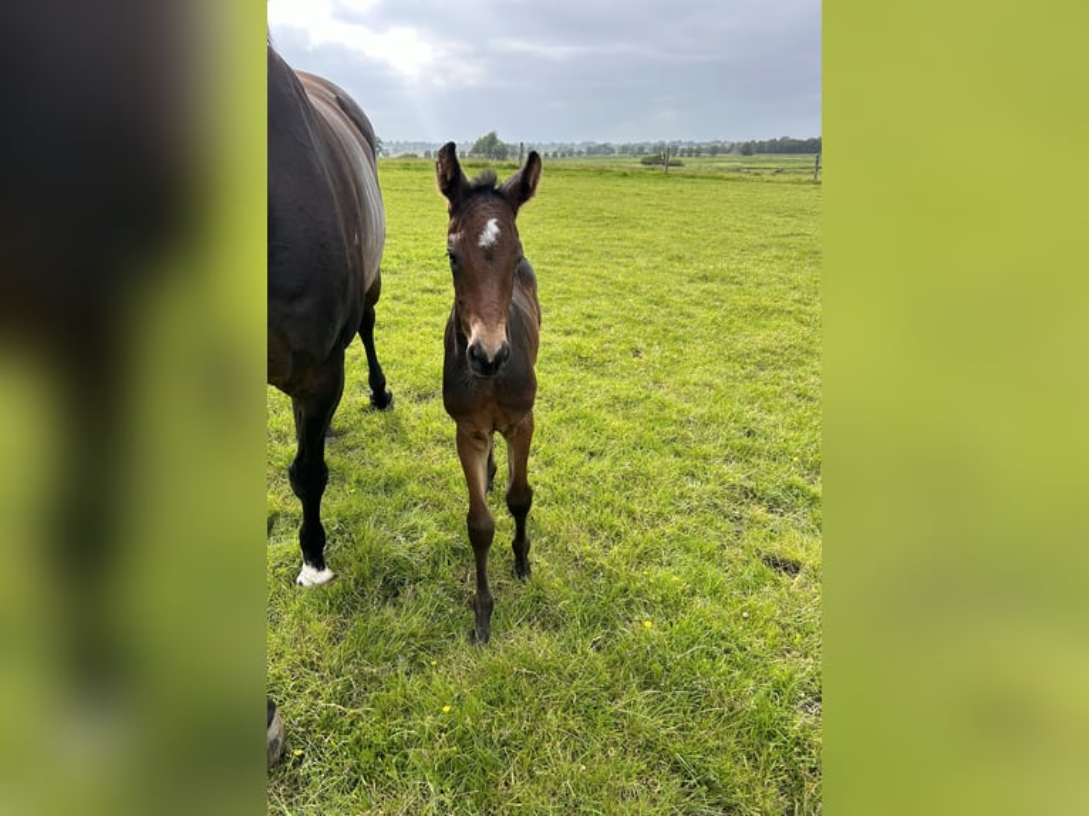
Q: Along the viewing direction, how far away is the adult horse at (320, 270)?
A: 190 centimeters
